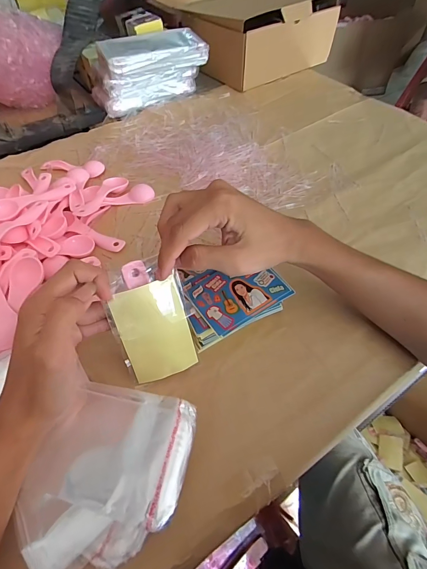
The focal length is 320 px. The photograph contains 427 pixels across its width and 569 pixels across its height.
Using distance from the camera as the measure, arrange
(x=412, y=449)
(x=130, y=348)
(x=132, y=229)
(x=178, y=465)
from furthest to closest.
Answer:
(x=412, y=449)
(x=132, y=229)
(x=130, y=348)
(x=178, y=465)

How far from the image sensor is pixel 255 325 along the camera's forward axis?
0.333 m

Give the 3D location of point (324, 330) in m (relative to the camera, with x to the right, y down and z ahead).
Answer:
(0.110, 0.045, 0.325)

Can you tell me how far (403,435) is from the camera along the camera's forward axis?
1.079 metres

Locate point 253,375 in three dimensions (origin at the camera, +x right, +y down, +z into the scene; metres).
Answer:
(0.038, 0.087, 0.311)

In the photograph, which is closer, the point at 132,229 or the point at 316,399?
the point at 316,399

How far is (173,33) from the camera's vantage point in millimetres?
577

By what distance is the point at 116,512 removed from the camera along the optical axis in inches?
8.39

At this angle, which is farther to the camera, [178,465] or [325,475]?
[325,475]

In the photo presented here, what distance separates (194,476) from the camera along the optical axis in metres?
0.263

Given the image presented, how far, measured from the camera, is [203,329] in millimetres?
300

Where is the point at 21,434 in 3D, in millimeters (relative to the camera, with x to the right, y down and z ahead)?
(-126, 98, 205)

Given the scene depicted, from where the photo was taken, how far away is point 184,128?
544 millimetres

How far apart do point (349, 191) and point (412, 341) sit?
22.9 cm

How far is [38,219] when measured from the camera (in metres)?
0.371

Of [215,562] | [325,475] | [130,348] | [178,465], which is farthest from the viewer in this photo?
[215,562]

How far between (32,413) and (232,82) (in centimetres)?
70.2

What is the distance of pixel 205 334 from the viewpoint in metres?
0.314

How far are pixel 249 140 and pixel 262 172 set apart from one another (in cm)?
8.0

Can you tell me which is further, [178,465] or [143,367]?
[143,367]

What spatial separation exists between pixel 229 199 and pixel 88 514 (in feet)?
0.793

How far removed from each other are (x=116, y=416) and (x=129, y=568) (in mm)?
100

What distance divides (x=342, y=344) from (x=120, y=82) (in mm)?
589
